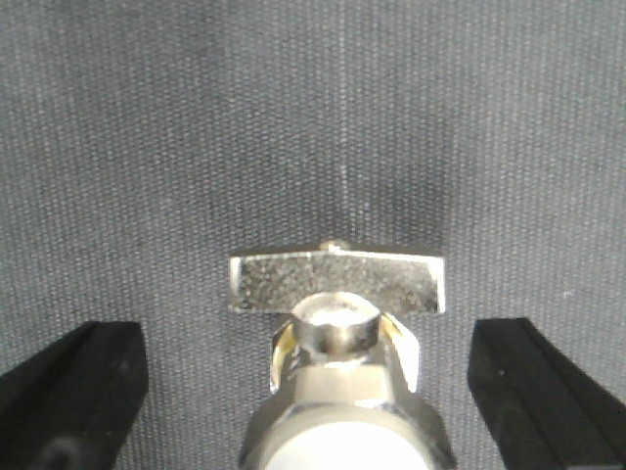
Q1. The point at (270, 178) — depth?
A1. approx. 14.3 cm

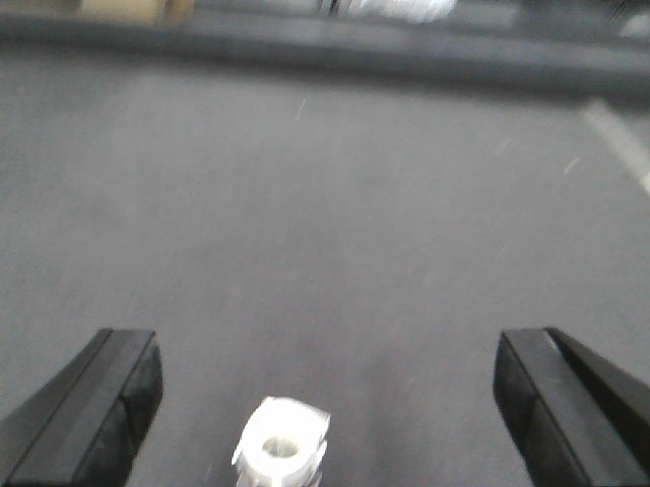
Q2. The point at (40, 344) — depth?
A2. approx. 41.9 cm

